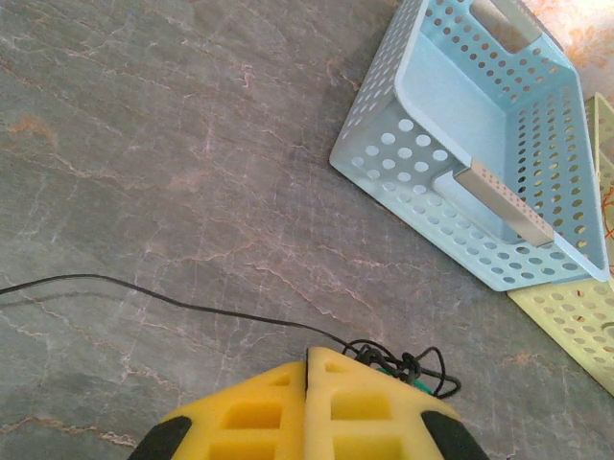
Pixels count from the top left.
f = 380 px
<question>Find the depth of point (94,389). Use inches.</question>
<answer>6.2</answer>
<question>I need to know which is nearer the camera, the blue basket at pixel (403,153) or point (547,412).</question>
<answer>blue basket at pixel (403,153)</answer>
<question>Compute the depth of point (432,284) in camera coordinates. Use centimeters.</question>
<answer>29.2</answer>
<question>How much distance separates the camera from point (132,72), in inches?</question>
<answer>8.8</answer>
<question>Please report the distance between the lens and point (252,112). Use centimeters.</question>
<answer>26.0</answer>
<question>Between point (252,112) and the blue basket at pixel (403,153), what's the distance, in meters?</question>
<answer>0.106</answer>
